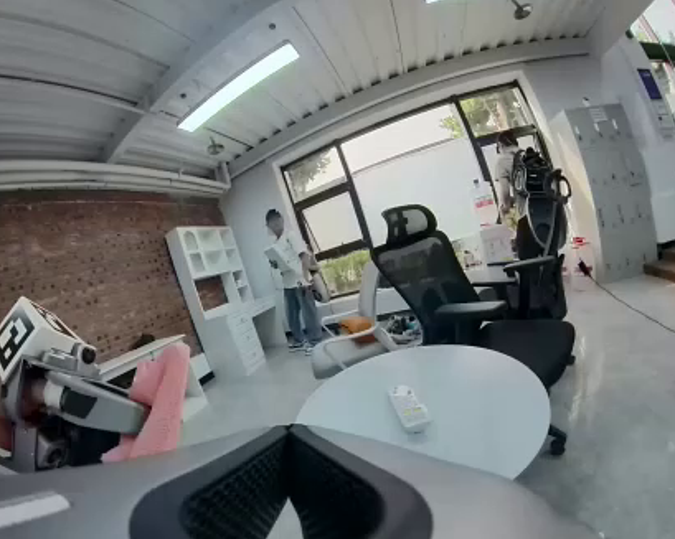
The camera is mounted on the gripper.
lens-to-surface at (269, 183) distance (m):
3.52
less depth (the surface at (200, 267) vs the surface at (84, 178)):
surface at (84, 178)
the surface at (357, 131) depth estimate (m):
3.36
